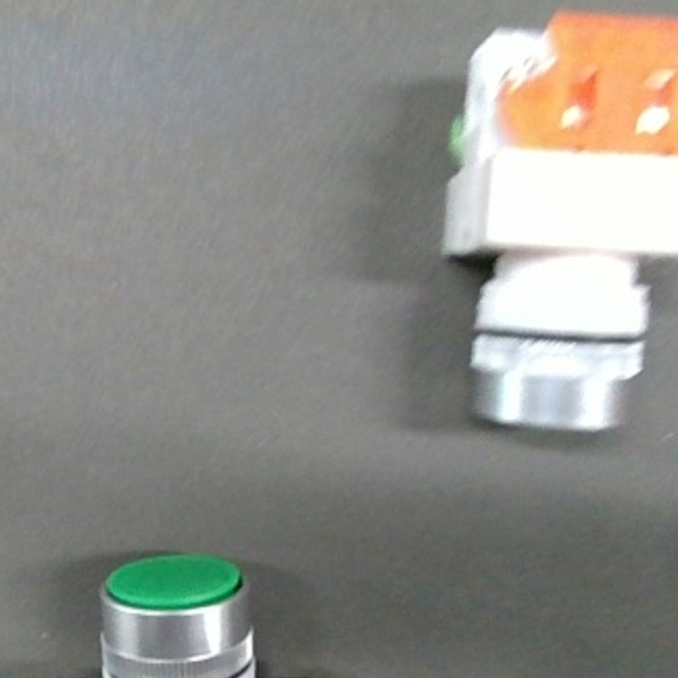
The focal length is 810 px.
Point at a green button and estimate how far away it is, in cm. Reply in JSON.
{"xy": [172, 580], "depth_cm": 14.7}
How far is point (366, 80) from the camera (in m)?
0.149
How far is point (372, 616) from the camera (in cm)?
16.9
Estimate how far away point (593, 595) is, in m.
0.169
